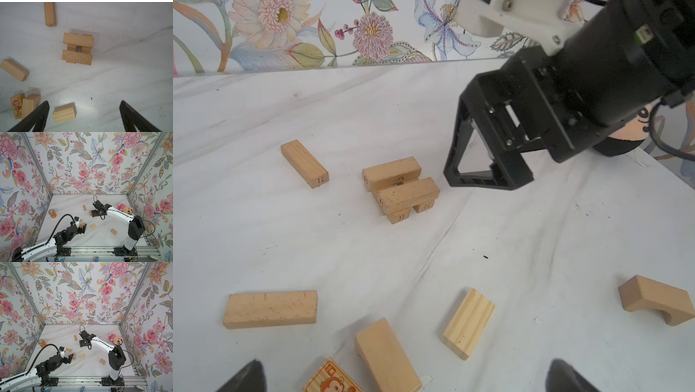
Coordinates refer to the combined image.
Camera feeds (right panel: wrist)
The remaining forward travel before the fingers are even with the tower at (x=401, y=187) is 10.5 in.
